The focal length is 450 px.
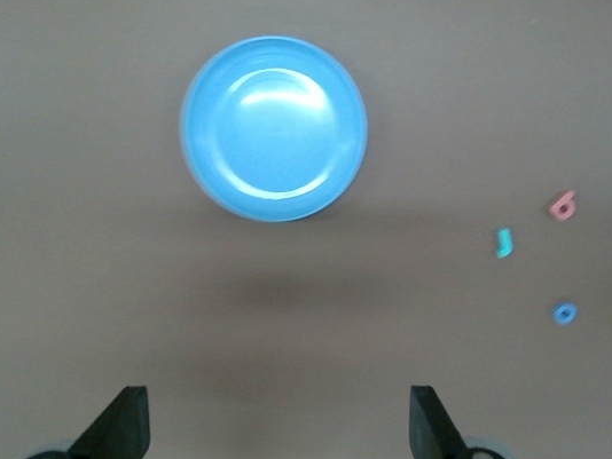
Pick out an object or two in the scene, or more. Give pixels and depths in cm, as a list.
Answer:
- blue plate [274, 128]: 49.8 cm

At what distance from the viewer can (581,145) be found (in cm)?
50.5

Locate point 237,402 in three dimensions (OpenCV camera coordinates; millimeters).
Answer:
(-89, 226, 579)

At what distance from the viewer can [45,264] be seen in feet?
1.773

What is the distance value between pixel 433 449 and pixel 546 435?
0.594 metres

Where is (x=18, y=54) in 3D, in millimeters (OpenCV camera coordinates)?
(-316, -193, 486)

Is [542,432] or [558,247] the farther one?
[542,432]

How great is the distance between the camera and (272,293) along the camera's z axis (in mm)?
547

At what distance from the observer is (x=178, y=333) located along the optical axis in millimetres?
559

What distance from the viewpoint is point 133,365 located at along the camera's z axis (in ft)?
1.868

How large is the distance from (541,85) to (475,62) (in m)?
0.080

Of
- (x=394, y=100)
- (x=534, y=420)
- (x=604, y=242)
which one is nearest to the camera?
(x=394, y=100)

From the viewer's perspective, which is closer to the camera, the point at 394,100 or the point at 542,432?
the point at 394,100

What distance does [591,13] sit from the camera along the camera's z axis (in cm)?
47.3

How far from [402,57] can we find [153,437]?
57.1 centimetres

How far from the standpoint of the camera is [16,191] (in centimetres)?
52.0

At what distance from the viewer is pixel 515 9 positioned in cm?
47.3

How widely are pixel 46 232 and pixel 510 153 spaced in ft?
1.822
